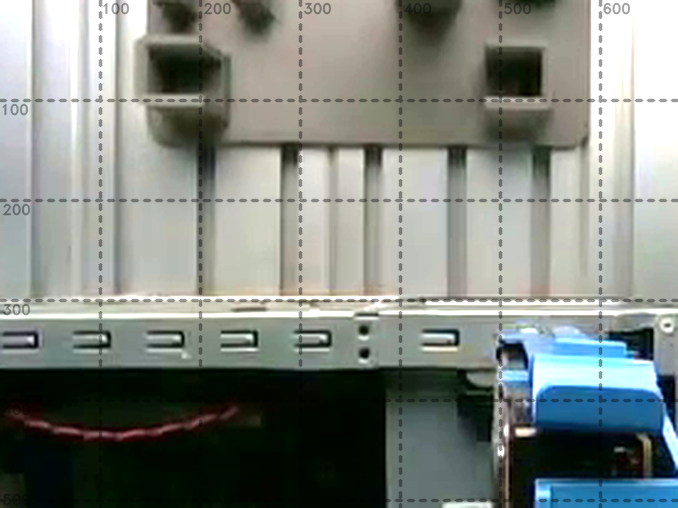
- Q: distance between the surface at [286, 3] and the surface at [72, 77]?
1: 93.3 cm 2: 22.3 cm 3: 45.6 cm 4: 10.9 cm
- 4: 10.9 cm
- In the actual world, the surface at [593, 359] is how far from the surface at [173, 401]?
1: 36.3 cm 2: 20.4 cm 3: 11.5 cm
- 2: 20.4 cm
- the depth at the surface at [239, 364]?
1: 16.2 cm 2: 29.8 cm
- 2: 29.8 cm
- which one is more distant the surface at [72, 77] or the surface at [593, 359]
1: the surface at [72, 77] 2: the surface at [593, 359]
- 1: the surface at [72, 77]
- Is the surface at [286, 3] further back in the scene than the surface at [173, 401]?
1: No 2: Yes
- 2: Yes
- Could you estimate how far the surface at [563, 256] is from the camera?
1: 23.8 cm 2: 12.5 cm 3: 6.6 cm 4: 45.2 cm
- 4: 45.2 cm
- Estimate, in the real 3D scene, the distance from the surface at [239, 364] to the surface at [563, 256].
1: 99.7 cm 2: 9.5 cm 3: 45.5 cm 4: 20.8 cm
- 4: 20.8 cm
